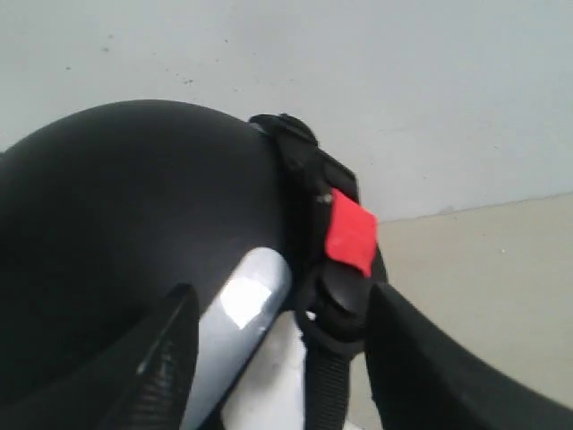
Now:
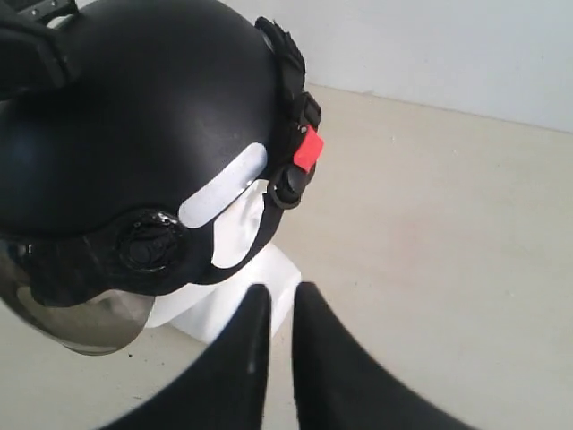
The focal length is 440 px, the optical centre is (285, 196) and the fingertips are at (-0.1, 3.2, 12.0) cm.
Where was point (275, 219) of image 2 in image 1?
[337, 379]
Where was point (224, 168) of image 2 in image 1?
[216, 296]
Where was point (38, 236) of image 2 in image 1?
out of view
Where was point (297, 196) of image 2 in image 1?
[362, 322]
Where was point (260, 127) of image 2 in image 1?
[264, 224]
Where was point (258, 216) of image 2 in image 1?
[300, 380]
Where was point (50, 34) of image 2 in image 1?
out of view
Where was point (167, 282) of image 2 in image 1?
out of view
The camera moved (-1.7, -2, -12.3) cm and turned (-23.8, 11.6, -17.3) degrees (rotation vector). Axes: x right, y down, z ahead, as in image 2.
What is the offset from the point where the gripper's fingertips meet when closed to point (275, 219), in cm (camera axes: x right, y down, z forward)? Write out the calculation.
Same point in image 1: (337, 379)
Lens distortion: small
Without the rotation = (337, 379) rotated by (23.8, -11.6, 17.3) degrees = (221, 183)
Disparity in x = 221 - 275 = -54 px
Pixels from centre = 221 - 285 = -64 px
Depth = (focal length * move right - pixels from centre * move ahead) / disparity = (440 * (-1.7) - (-64) * (-12.3)) / (-54) = (-748 - 787.2) / (-54) = -1535.2 / (-54) = 28.4 cm
Right of the camera = (x - centre x) * depth / focal length = (275 - 285) * 28.4 / 440 = -0.6 cm
Down from the camera = (y - centre y) * depth / focal length = (219 - 196) * 28.4 / 440 = 1.5 cm
Offset = (right, down, depth) - fingertips = (-0.6, 1.5, 28.4) - (-0.1, 3.2, 12.0) = (-0.5, -1.7, 16.4) cm
Is that point where the fingertips would close? no
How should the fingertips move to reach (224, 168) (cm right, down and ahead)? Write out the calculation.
Same point in image 1: (216, 296)
Lens distortion: small
Without the rotation = (216, 296) rotated by (23.8, -11.6, 17.3) degrees = (120, 72)
Disparity in x = 120 - 224 = -104 px
Pixels from centre = 120 - 285 = -165 px
Depth = (focal length * move right - pixels from centre * move ahead) / disparity = (440 * (-1.7) - (-165) * (-12.3)) / (-104) = (-748 - 2029.5) / (-104) = -2777.5 / (-104) = 26.7 cm
Right of the camera = (x - centre x) * depth / focal length = (224 - 285) * 26.7 / 440 = -3.7 cm
Down from the camera = (y - centre y) * depth / focal length = (168 - 196) * 26.7 / 440 = -1.7 cm
Offset = (right, down, depth) - fingertips = (-3.7, -1.7, 26.7) - (-0.1, 3.2, 12.0) = (-3.6, -4.9, 14.7) cm
Is that point where the fingertips would close? no
